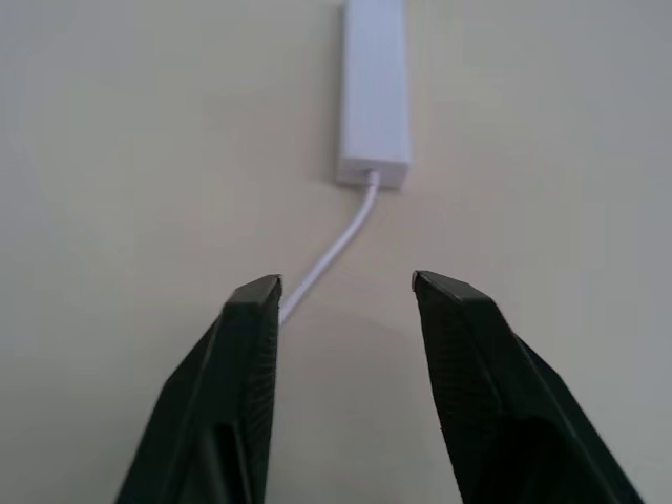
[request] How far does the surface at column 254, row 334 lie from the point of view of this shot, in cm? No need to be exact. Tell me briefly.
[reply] 7 cm from the camera.
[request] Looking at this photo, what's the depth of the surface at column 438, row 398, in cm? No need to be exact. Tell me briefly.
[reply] Roughly 8 cm.
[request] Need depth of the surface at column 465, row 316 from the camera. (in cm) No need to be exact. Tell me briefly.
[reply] It's 7 cm away.
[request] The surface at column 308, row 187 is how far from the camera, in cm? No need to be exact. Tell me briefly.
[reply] 14 cm, roughly.
